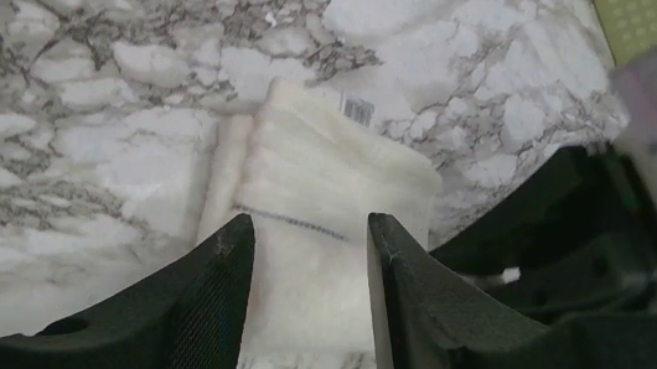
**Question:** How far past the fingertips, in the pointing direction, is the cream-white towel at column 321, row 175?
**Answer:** 10.6 cm

